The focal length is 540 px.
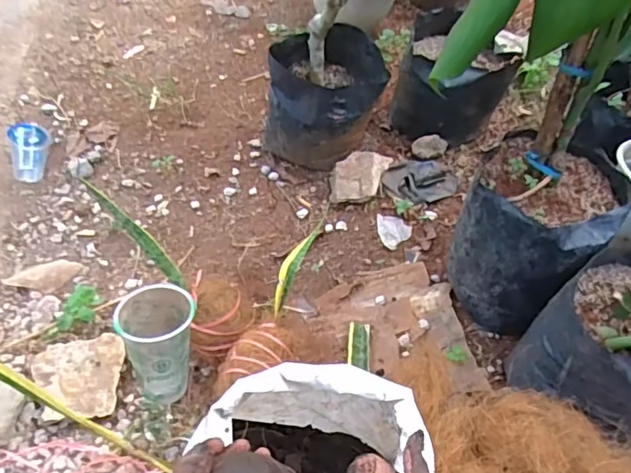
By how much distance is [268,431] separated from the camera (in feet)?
1.905

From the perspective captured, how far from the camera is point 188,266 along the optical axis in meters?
0.861

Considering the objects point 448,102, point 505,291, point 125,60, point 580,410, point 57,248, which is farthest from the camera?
point 125,60

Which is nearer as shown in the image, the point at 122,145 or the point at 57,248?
the point at 57,248

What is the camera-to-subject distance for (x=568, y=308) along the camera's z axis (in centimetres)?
59.9

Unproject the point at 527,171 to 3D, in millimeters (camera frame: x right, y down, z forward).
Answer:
(278, -85, 706)

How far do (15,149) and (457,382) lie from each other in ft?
2.704

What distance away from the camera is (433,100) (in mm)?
960

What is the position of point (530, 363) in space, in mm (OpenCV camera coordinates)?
(267, 158, 667)

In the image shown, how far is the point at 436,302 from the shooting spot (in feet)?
2.615

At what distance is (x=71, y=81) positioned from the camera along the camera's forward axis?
1117 mm

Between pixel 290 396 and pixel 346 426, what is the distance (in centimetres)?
7.1

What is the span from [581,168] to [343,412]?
45.5 cm

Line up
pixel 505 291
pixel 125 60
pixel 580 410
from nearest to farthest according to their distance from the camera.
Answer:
pixel 580 410 → pixel 505 291 → pixel 125 60

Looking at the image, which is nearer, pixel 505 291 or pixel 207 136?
pixel 505 291

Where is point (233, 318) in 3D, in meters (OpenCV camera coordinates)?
(-0.108, 0.108, 0.711)

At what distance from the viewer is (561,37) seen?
0.490 m

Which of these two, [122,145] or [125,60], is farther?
[125,60]

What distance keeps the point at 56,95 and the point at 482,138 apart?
857 millimetres

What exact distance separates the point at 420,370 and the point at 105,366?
0.414 metres

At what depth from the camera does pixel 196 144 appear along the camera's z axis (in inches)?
40.98

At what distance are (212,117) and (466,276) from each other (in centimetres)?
61.4

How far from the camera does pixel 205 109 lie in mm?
1105
